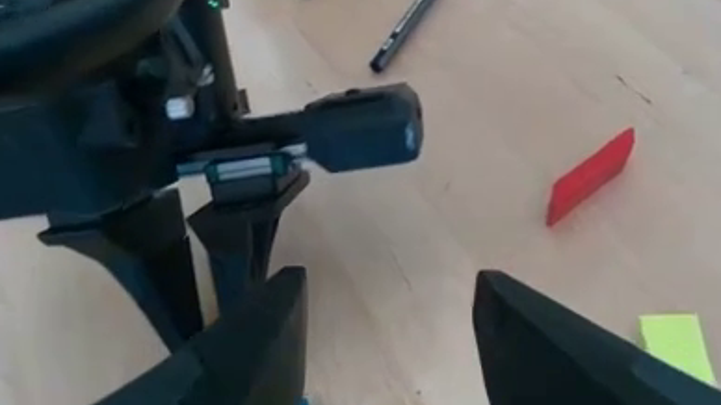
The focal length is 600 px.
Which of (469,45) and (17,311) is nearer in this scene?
(17,311)

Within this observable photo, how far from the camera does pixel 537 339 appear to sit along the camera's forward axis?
0.081 metres

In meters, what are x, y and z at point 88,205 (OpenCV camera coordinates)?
(-0.072, 0.001, 0.157)

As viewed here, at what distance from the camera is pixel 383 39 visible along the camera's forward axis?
1.067ft

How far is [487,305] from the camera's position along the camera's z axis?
3.90 inches

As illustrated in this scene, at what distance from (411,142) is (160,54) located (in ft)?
0.259

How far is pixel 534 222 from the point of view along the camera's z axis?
25.8 centimetres

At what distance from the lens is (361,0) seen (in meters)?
0.343

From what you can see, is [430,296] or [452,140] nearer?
[430,296]

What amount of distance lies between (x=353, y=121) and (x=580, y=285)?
0.389 ft

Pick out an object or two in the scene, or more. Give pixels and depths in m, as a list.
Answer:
- red crayon [589, 179]: 0.250 m
- yellow eraser [677, 348]: 0.218 m

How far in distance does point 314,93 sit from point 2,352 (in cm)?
18.8

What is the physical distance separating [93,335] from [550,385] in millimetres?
229

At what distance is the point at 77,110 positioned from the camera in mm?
143

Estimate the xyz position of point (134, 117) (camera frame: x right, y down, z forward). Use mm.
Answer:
(-57, -21, 150)

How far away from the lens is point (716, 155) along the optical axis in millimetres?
264

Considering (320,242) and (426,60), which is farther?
(426,60)

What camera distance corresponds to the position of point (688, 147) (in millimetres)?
268
